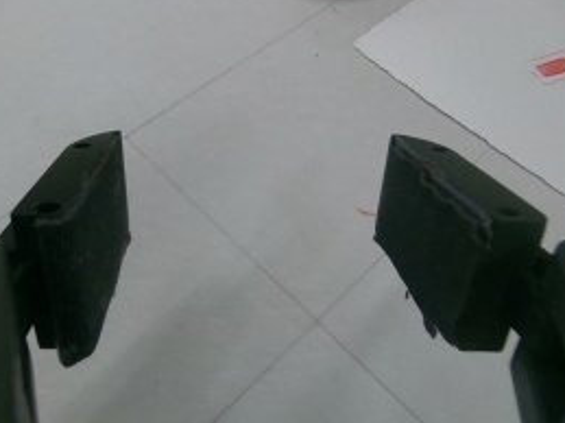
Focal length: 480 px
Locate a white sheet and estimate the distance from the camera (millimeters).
column 546, row 116, 189 mm
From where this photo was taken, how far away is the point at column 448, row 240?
Looks like 88 mm.
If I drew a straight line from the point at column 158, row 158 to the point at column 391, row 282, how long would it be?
87 mm
